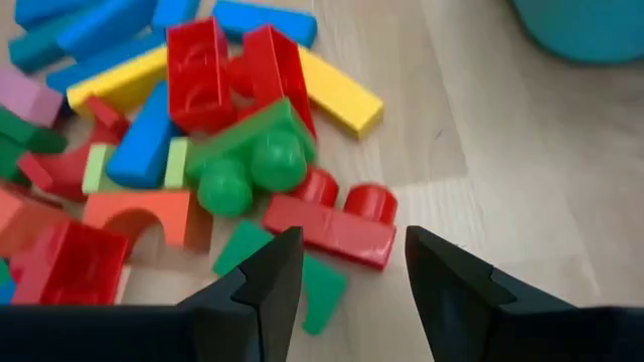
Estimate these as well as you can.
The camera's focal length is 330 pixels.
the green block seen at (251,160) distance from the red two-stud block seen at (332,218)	5.1 centimetres
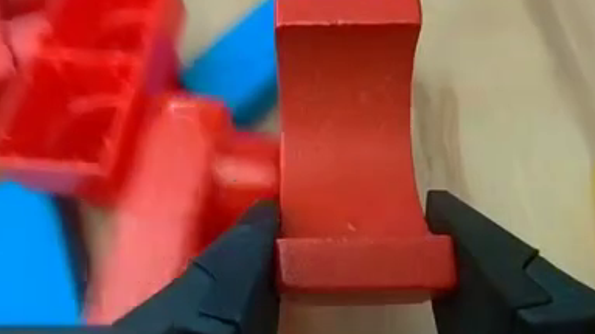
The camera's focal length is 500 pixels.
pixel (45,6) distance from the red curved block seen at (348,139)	12.0 centimetres
